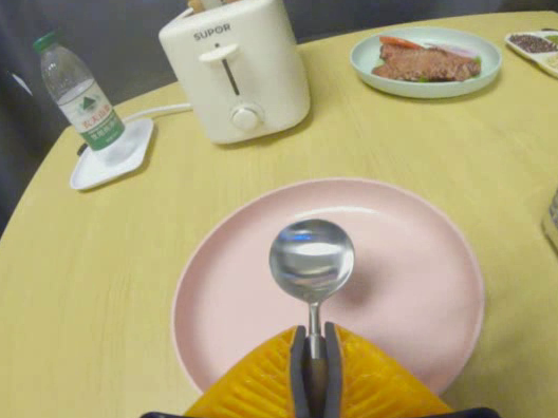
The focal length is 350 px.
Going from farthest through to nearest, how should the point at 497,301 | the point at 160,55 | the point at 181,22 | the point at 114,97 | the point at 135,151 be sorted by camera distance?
1. the point at 114,97
2. the point at 160,55
3. the point at 135,151
4. the point at 181,22
5. the point at 497,301

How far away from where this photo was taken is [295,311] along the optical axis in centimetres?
23.0

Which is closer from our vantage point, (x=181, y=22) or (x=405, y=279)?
(x=405, y=279)

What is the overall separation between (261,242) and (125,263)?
153 mm

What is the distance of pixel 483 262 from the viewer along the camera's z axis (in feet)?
0.70

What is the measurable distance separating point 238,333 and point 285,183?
0.17 m

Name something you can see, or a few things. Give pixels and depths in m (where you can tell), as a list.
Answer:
- cream toaster (236, 64): 0.302 m
- yellow table (79, 297): 0.309 m
- pink plate (417, 297): 0.208 m
- water bottle (79, 92)
- spoon (312, 262): 0.166 m

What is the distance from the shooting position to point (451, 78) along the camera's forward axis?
318mm

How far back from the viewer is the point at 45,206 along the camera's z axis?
0.45 metres

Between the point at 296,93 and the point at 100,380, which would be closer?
the point at 100,380

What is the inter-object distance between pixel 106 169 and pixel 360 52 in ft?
1.35

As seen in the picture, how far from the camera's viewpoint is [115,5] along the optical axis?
1.797 ft

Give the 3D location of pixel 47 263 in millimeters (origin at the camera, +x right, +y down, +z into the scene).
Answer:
(-296, 81, 362)

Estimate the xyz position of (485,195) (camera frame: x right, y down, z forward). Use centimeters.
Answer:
(17.0, -1.1, 25.0)

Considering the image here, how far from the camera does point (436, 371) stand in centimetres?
16.6

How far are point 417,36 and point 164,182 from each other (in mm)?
441

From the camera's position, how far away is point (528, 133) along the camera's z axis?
27.7cm

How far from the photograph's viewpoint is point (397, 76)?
36.0cm
